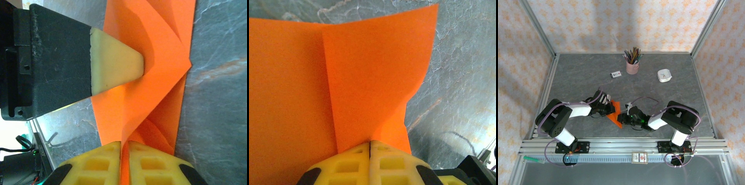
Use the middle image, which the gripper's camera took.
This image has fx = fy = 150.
distance, fingertips to the paper at pixel (364, 77) ... 1.8 inches
